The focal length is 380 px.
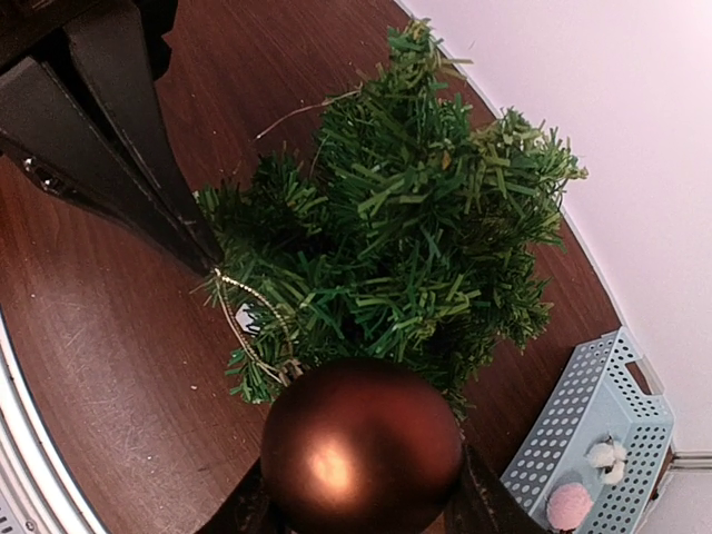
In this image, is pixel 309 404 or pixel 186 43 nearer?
pixel 309 404

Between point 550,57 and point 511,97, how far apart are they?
0.102 meters

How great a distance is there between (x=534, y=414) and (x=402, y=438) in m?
0.428

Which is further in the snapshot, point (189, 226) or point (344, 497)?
point (189, 226)

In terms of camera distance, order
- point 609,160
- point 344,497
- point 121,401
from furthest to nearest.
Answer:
point 609,160 > point 121,401 > point 344,497

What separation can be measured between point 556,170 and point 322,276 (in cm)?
9.8

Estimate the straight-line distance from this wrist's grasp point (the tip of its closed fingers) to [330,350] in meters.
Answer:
0.048

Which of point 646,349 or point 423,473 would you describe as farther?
point 646,349

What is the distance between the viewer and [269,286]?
137 millimetres

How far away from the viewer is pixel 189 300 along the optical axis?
325mm

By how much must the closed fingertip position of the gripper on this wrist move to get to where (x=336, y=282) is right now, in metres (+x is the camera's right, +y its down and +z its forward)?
(-0.011, -0.048, 0.047)

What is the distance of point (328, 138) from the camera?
0.186m

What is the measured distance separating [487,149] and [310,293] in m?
0.075

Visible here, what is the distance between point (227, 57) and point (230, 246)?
1.291ft

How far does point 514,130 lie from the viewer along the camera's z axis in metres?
0.115

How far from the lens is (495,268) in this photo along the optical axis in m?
0.148

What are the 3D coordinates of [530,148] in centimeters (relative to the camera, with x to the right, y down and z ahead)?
(6.3, -4.3, 12.7)

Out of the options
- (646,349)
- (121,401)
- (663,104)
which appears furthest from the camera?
(646,349)

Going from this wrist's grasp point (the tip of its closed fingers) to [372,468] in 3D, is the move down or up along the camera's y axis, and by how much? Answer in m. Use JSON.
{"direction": "up", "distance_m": 0.018}

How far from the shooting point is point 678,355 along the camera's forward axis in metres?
0.462

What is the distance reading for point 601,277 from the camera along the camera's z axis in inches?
20.75

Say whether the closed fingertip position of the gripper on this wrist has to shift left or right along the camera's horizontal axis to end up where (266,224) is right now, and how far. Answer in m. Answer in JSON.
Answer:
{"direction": "left", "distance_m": 0.043}

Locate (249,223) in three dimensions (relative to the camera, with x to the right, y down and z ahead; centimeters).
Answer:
(-4.9, -1.8, 16.0)

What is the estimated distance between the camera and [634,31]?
1.083 feet

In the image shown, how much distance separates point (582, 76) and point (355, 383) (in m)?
0.553

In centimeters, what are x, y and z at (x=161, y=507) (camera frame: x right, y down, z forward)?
(-17.9, 21.8, 25.6)

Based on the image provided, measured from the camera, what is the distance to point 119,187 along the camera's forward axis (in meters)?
0.078
